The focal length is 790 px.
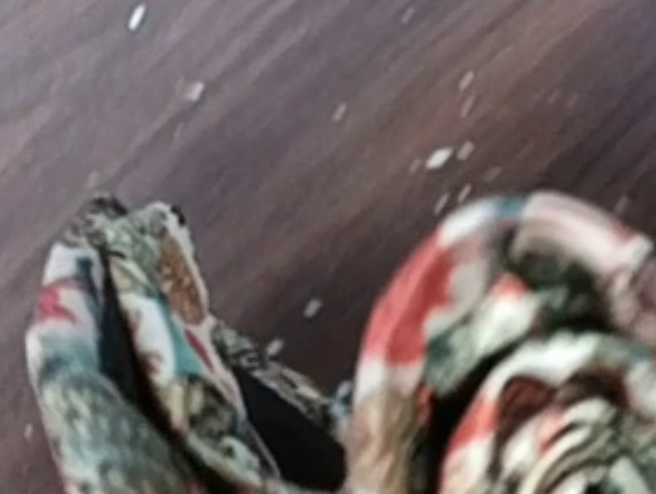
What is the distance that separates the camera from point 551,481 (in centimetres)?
8.3

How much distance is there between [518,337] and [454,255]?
0.012m

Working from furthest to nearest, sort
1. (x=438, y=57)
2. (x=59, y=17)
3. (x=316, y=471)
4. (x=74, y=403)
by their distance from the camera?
(x=59, y=17)
(x=438, y=57)
(x=316, y=471)
(x=74, y=403)

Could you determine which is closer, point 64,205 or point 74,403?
point 74,403

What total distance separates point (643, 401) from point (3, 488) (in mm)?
118

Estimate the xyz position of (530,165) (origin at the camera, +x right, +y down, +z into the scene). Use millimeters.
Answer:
(37, -15, 139)

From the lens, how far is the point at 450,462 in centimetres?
8.7

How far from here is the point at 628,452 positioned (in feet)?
0.260

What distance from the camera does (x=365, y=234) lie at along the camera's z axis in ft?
0.464

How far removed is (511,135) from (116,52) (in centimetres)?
8.6

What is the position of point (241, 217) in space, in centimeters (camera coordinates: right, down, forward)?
(-1.6, -0.5, 14.7)

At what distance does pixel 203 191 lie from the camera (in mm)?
150

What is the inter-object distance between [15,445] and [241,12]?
98 millimetres

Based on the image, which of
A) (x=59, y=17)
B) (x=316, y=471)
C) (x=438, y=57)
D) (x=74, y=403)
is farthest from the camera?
(x=59, y=17)

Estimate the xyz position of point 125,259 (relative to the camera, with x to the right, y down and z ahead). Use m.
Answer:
(-0.023, 0.002, 0.090)

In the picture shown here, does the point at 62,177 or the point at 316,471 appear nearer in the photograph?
the point at 316,471

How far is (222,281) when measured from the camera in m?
0.144

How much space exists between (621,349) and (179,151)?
101mm

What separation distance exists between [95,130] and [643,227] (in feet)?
0.360

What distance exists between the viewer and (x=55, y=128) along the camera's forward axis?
0.531 feet

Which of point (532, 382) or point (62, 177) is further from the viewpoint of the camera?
point (62, 177)

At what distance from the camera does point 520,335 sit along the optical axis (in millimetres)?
84

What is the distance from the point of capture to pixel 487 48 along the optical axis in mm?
148
